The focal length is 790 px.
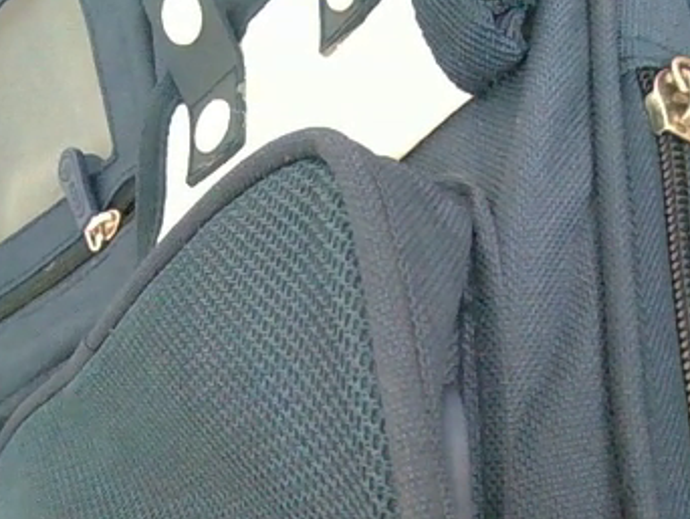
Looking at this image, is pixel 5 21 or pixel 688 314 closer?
pixel 688 314

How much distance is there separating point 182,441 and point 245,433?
1.8 centimetres

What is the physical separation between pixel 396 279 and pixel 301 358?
0.055 ft

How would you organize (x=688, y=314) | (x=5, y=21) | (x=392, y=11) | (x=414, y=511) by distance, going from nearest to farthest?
(x=414, y=511)
(x=688, y=314)
(x=392, y=11)
(x=5, y=21)

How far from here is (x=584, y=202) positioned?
0.120 meters

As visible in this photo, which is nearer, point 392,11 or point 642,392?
point 642,392

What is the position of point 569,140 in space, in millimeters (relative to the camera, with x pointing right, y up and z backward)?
(35, 19, -122)

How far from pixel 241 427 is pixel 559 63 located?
75 millimetres

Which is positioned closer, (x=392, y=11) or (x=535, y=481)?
(x=535, y=481)

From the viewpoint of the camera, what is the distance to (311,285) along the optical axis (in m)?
0.104

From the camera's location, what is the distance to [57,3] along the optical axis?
0.296 m

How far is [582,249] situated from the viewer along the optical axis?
11.8 cm

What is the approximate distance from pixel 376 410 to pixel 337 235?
0.92 inches

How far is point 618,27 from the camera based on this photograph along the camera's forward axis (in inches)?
5.03

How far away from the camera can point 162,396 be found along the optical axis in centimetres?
13.0

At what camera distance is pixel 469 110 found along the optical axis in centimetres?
13.6

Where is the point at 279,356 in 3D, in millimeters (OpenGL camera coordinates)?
(-9, -13, -107)

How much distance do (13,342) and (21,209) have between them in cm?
4.9

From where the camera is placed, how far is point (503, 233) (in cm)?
11.5

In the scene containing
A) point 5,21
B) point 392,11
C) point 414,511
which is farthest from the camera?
point 5,21

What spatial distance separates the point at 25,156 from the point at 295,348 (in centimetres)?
23.3

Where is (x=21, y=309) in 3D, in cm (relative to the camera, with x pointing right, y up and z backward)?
(-11.4, -1.9, -29.2)

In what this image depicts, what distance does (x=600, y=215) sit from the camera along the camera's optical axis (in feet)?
0.390
